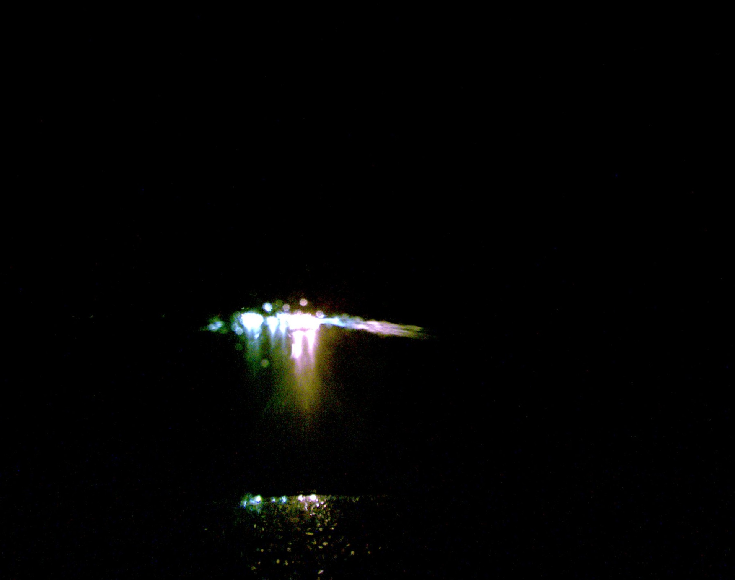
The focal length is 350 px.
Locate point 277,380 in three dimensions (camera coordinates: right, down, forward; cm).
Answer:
(-233, 235, 877)

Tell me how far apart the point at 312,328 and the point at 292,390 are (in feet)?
87.1

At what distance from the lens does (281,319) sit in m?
53.8

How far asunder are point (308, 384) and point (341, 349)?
7731mm

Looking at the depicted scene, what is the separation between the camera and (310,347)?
16.7 m

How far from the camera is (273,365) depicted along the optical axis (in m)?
11.0

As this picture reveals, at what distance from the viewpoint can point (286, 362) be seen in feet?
39.1

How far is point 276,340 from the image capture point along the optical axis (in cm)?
2168

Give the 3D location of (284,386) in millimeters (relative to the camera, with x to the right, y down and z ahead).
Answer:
(-1917, 2239, 7787)

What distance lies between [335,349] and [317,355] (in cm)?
269

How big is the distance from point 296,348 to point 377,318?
24735 millimetres

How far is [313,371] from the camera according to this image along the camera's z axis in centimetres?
991

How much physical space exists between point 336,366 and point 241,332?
24.8 m

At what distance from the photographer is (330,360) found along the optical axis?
39.9ft

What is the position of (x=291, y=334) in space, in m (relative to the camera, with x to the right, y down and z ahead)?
(-5.75, 3.39, 25.84)

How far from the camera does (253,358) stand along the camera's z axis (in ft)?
42.4

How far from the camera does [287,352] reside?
48.4ft

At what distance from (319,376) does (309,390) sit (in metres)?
1.51
